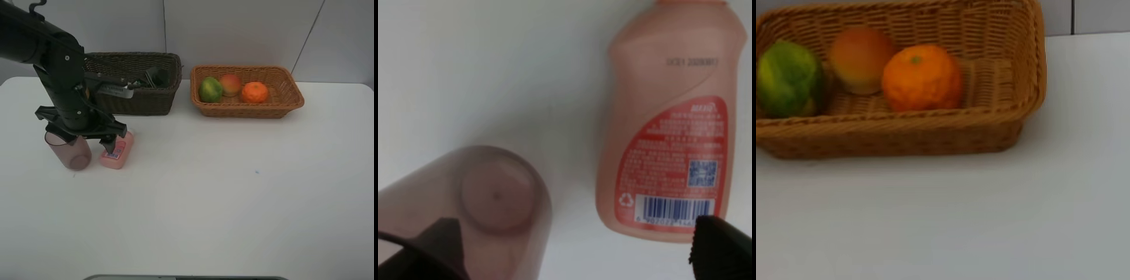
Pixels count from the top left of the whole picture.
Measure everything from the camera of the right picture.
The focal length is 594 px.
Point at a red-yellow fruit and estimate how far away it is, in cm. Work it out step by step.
Pixel: (859, 58)
Opposite edges: (846, 89), (871, 28)
Size in pixels = sqrt((871 - 846)^2 + (89 - 28)^2) = 66 px
True size: about 6.6 cm
Distance from the camera = focal length * true size / size in pixels = 594 * 6.6 / 66 = 59.4 cm
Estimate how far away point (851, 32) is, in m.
0.60
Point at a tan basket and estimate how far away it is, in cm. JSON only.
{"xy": [890, 136], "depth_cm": 52.3}
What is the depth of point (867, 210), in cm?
51.5
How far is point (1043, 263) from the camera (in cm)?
46.1
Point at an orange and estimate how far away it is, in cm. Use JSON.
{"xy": [922, 78], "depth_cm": 53.5}
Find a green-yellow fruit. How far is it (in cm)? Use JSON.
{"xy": [790, 78], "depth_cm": 54.0}
